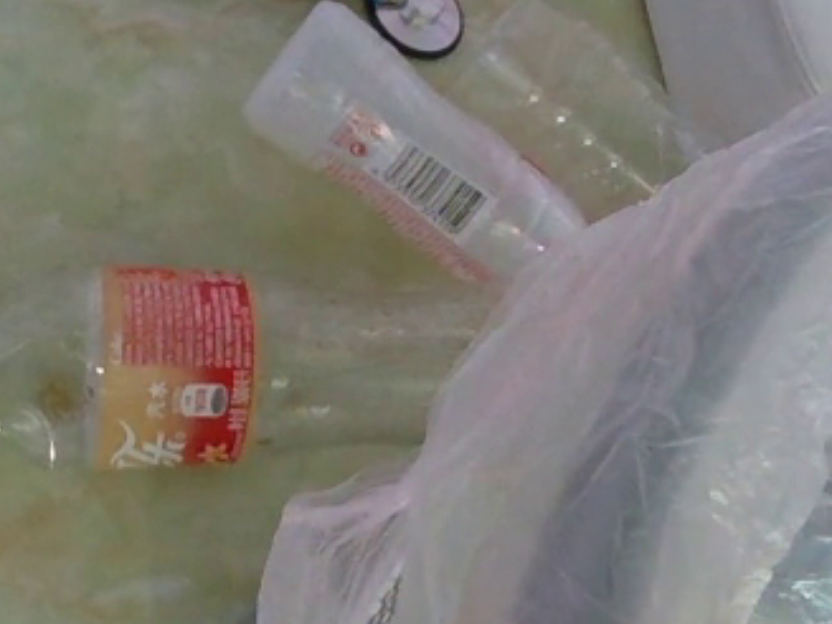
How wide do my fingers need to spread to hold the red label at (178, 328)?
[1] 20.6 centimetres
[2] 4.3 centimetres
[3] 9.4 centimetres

2

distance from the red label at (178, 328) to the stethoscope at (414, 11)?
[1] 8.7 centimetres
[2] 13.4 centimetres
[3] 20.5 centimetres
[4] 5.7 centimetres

3

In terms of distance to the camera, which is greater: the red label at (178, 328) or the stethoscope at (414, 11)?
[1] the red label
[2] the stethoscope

2

